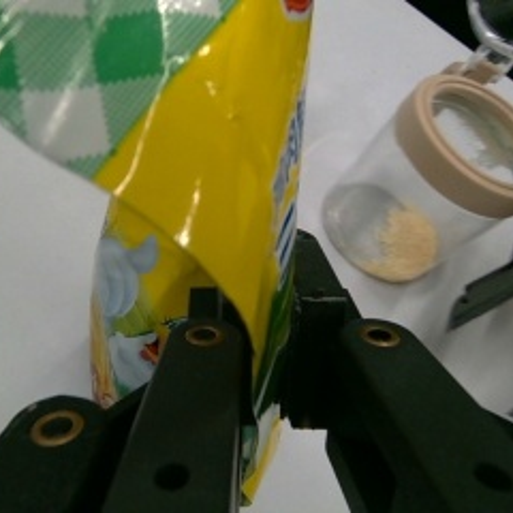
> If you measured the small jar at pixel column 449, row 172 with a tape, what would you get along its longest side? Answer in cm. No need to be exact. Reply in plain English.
Tip to tip, the small jar at pixel column 449, row 172 measures about 12 centimeters.
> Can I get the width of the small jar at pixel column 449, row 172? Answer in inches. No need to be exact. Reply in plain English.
A gripper closing on the small jar at pixel column 449, row 172 needs an opening of about 3 inches.
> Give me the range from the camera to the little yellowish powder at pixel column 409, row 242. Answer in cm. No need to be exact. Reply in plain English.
In camera coordinates, the little yellowish powder at pixel column 409, row 242 has a depth of 25 centimeters.
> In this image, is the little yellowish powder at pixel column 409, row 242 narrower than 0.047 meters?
Yes.
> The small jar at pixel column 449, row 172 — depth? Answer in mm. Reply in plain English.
The small jar at pixel column 449, row 172 sits 206 millimeters from the camera.
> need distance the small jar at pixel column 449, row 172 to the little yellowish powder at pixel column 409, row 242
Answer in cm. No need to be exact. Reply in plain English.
The direct distance between the small jar at pixel column 449, row 172 and the little yellowish powder at pixel column 409, row 242 works out to 5 centimeters.
